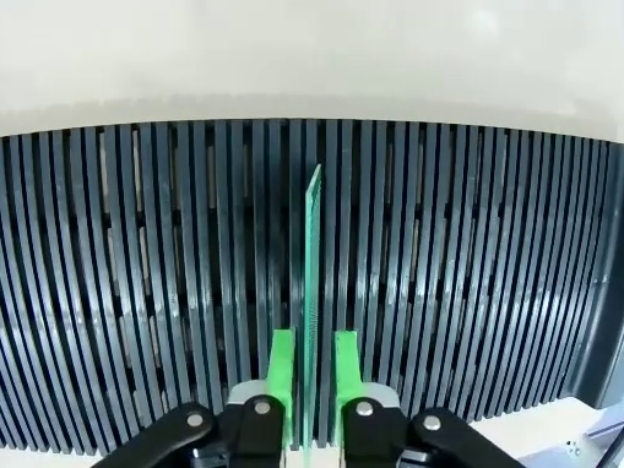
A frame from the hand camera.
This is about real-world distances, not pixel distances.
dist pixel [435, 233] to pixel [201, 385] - 139mm
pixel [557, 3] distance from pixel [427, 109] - 118mm
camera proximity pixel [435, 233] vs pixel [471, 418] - Pixel [435, 233]
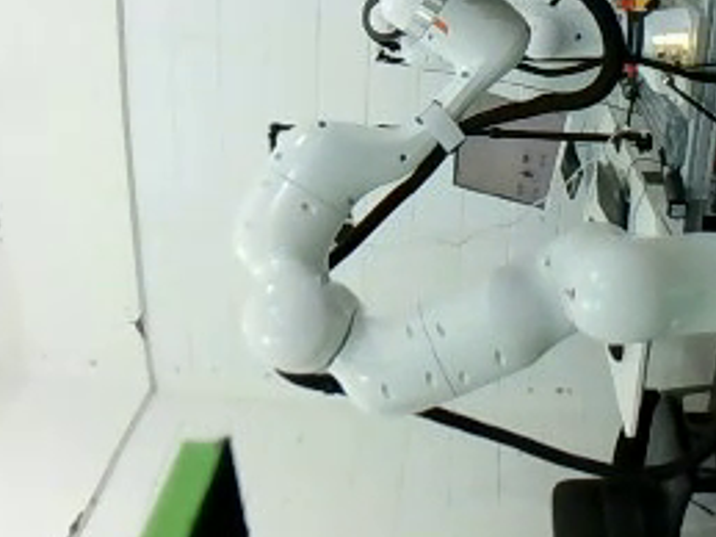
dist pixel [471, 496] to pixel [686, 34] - 2121mm
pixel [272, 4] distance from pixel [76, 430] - 1838mm
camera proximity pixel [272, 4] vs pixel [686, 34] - Pixel [686, 34]
